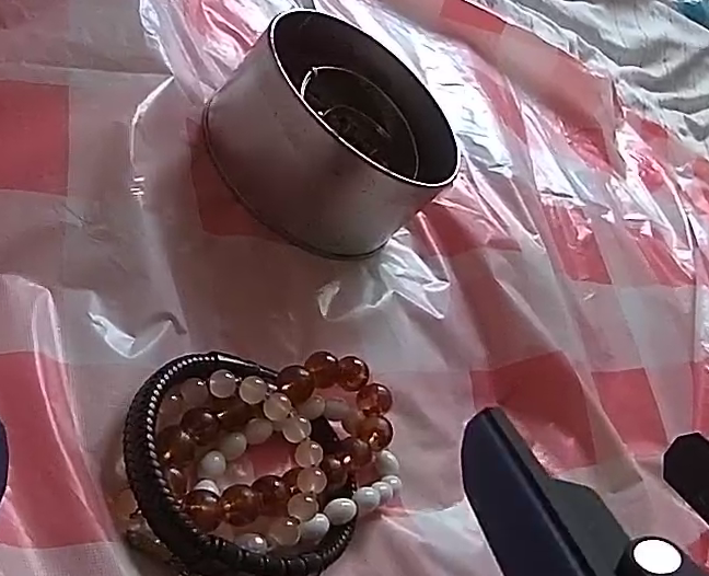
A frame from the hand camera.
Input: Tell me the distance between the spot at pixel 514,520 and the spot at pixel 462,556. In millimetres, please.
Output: 137
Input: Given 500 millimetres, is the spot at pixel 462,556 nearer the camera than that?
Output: Yes
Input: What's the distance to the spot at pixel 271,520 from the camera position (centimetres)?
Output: 17.6
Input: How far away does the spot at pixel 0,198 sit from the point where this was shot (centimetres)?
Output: 18.4
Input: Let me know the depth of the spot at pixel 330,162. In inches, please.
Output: 9.2
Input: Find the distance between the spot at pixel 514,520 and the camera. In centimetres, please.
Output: 9.8
